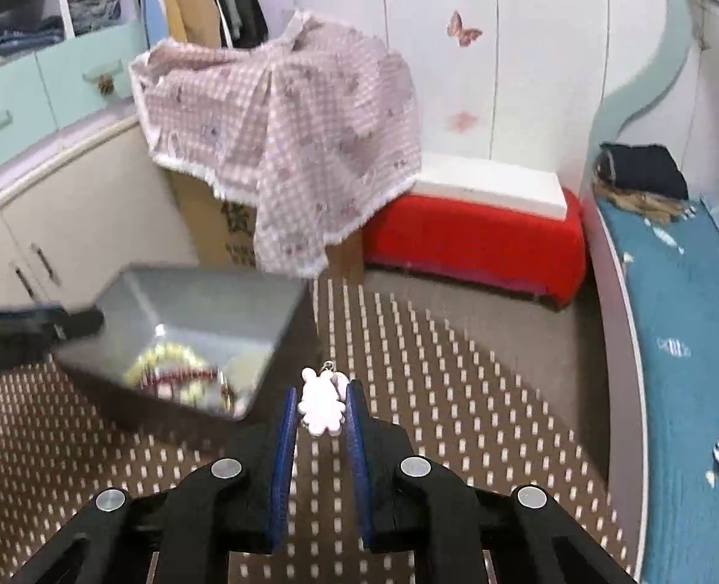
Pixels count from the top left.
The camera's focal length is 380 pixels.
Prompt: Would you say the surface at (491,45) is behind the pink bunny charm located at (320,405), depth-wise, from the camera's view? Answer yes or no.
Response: Yes

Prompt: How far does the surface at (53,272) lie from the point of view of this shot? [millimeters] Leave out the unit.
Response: 685

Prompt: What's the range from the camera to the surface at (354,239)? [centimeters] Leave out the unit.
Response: 127.8

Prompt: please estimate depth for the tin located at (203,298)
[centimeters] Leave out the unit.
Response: 24.2

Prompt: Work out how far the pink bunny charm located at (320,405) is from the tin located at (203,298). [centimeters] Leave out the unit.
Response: 15.4

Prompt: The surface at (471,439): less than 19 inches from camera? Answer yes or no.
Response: Yes

